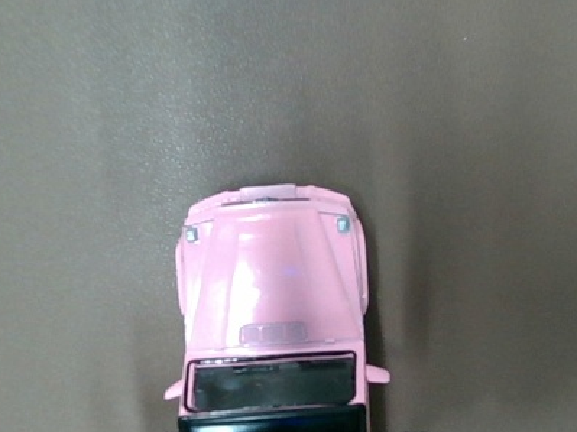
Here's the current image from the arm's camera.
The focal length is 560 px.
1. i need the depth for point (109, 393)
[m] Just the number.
0.173
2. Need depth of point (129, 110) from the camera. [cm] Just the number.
17.0
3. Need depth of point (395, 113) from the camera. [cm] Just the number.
16.5
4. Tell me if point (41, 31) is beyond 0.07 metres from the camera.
Yes
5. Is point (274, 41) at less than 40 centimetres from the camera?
Yes
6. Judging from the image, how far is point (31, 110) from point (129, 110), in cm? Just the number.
2.9
